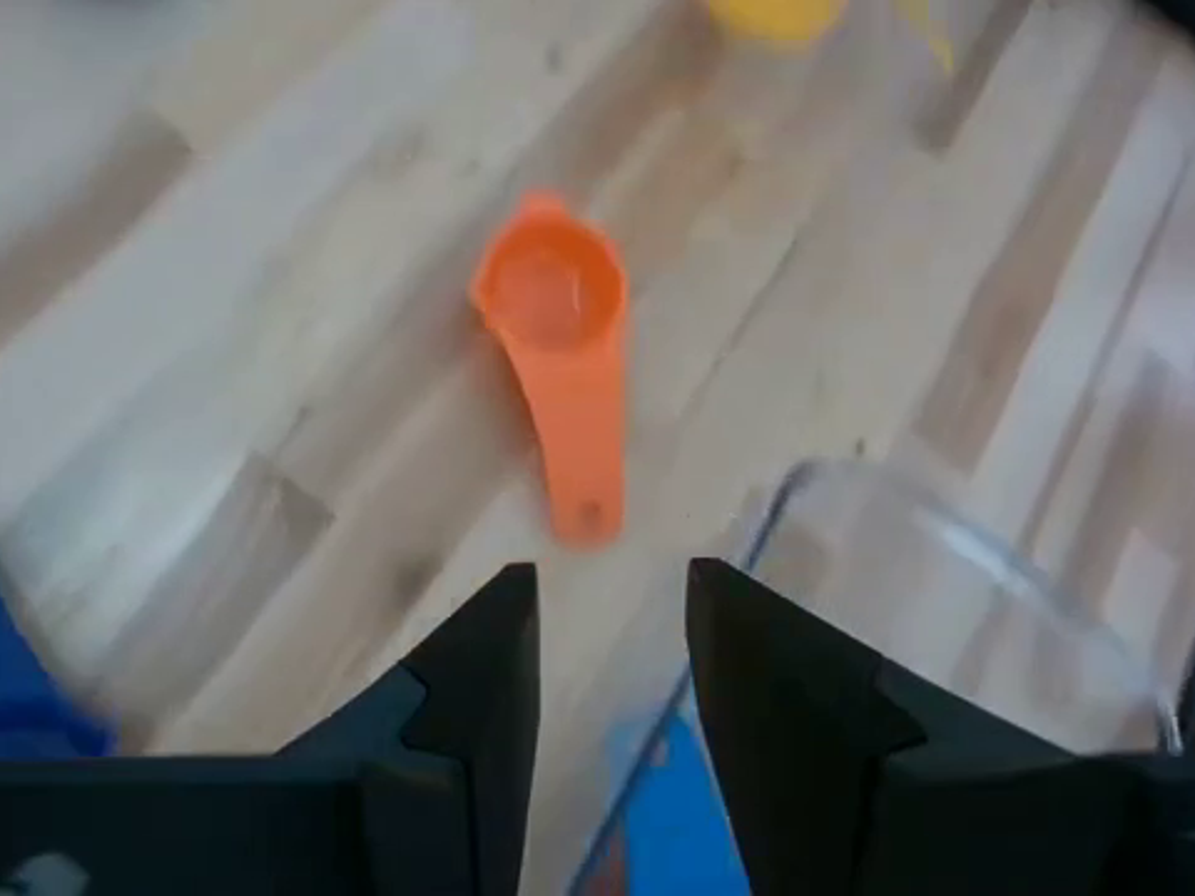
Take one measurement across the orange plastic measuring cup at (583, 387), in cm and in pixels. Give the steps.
Physical size ≈ 12.3 cm
Edge pixels: (521, 208), (624, 502)
Size in pixels = √((624 − 521)² + (502 − 208)²) = 312 px
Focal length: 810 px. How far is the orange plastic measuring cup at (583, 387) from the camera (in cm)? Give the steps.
Depth = focal length × physical size / size in pixels = 810 × 12.3 / 312 = 31.9 cm
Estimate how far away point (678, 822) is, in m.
0.253
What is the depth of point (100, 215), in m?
0.308
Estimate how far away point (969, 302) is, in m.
0.407
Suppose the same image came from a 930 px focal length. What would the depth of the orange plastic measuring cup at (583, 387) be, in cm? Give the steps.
Depth = focal length × physical size / size in pixels = 930 × 12.3 / 312 = 36.7 cm
